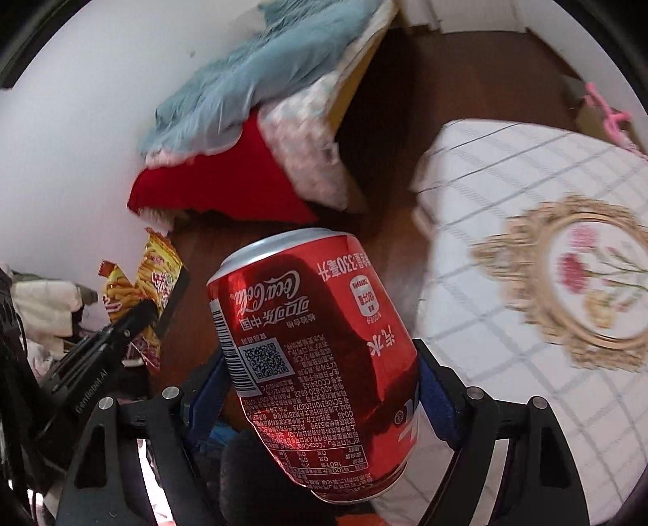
1. Is the separation between point (256, 256) and the camera under 60 millimeters? Answer yes or no.
no
2. Does point (125, 168) fall at a range of less than 2700 millimeters from the camera? Answer yes or no.
yes
3. How far does the camera sit from point (234, 79) (mm)? Leave out the unit.
455
4. I wonder if point (154, 170) is further away from the camera than point (477, 189). Answer yes or no.
yes
5. Can you measure point (477, 189) to point (154, 170) (mm)? Leave out the unit.
1390
